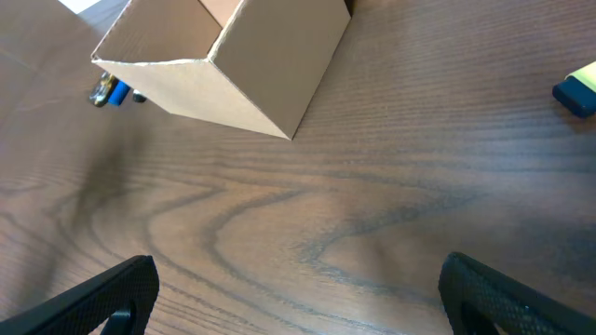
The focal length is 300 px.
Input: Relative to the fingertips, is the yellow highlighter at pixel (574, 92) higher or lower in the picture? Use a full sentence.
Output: In the picture, the yellow highlighter at pixel (574, 92) appears higher than the fingertips.
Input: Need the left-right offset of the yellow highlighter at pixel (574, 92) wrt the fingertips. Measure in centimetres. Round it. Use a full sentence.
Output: The left-right offset of the yellow highlighter at pixel (574, 92) with respect to the end effector is 14 cm right.
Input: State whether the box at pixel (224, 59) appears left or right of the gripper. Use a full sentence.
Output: From the hand's current position, the box at pixel (224, 59) is to the left.
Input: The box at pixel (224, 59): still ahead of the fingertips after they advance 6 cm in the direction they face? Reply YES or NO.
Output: YES
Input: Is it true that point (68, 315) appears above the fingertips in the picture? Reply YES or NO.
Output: NO.
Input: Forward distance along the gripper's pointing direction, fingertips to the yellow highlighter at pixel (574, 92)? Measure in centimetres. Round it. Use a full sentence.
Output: The yellow highlighter at pixel (574, 92) lies ahead of the gripper tips, along the gripper axis, by 9 cm.
